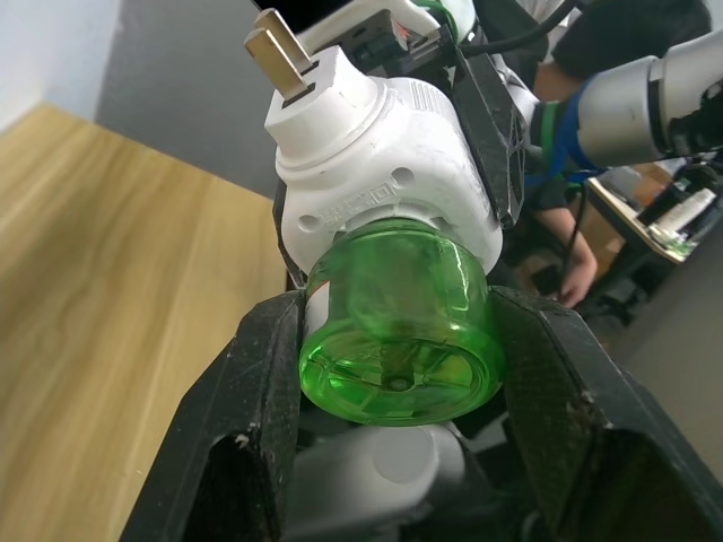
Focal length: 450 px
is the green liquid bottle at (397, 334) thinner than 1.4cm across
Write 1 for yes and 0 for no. 0
